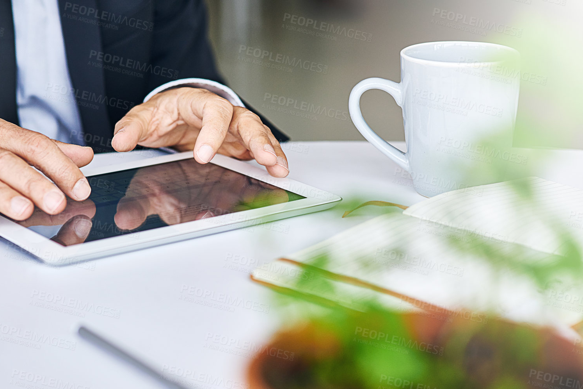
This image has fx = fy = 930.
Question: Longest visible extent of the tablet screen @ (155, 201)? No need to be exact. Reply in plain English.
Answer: It measures roughly 193mm.

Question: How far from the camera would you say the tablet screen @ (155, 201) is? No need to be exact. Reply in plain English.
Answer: Roughly 615mm.

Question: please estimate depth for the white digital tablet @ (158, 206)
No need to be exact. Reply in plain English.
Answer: I'd say 606mm.

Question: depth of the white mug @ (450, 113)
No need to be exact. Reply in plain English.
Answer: Close to 618mm.

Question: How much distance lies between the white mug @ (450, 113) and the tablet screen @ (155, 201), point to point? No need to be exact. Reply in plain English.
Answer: That's roughly 205mm.

